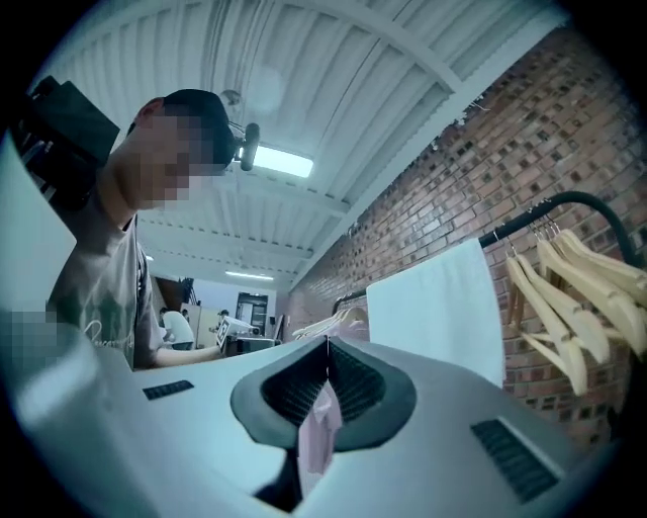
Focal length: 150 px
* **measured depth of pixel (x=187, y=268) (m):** 3.27
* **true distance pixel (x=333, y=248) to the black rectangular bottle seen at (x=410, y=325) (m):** no black rectangular bottle visible
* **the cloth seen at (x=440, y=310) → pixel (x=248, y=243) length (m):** 3.04
